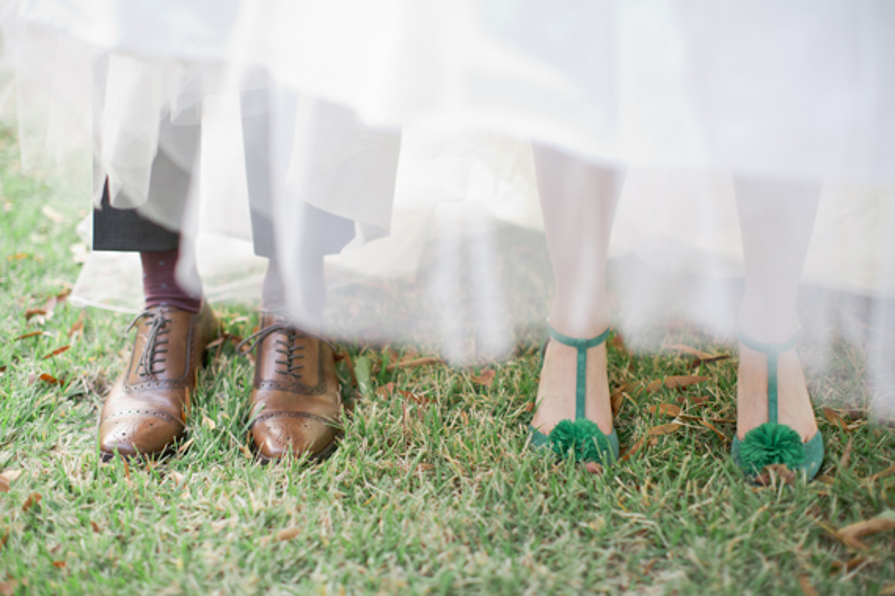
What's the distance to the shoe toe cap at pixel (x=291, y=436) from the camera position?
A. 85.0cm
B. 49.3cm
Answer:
A. 85.0cm
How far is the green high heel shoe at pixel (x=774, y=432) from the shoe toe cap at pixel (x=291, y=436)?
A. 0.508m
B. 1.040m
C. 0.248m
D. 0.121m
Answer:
A. 0.508m
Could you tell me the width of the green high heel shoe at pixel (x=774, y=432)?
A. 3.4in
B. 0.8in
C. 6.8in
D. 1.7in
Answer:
A. 3.4in
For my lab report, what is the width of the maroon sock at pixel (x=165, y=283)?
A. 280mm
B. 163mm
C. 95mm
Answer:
C. 95mm
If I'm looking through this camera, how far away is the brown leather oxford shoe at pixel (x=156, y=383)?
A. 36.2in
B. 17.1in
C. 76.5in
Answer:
A. 36.2in
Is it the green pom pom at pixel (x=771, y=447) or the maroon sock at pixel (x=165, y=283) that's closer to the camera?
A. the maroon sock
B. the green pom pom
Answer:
B. the green pom pom
